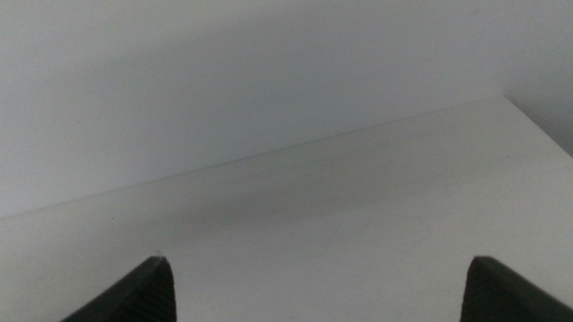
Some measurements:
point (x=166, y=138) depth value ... 0.655 metres.
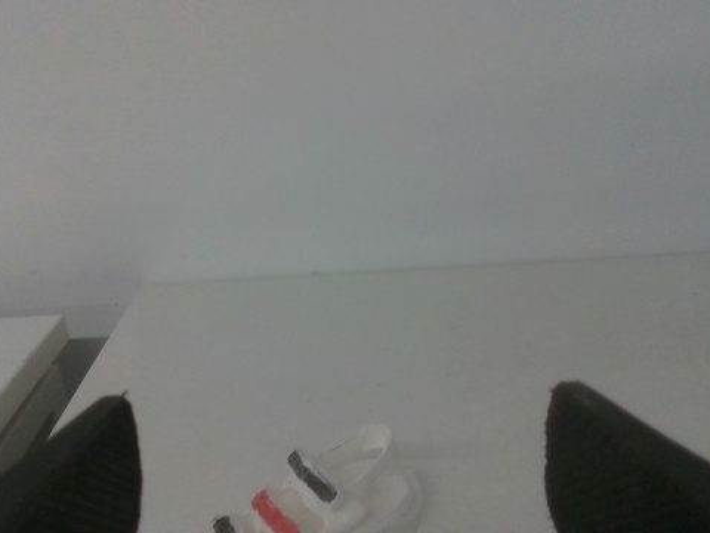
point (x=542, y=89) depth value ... 0.581 metres.
